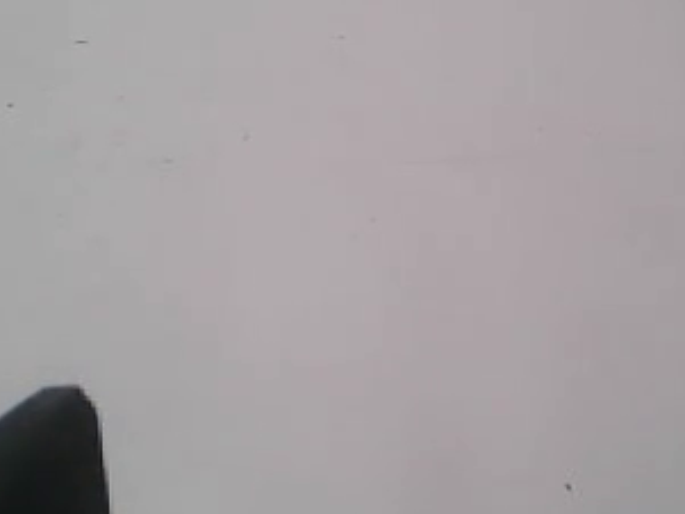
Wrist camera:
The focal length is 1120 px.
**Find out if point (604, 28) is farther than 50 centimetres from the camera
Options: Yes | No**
No

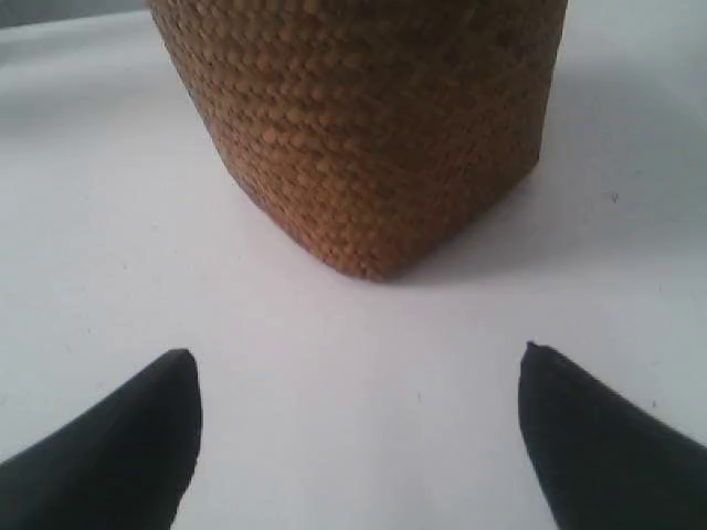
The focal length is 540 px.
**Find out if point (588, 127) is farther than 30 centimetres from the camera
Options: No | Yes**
Yes

